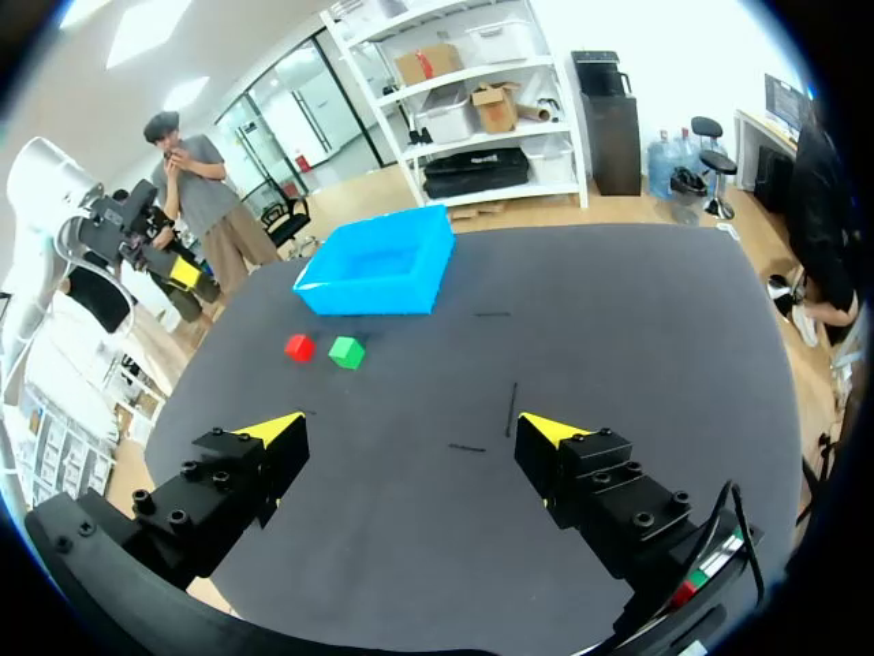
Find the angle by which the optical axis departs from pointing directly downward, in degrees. 43
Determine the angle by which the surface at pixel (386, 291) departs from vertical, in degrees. 3
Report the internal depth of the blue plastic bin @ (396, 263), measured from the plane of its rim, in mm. 70
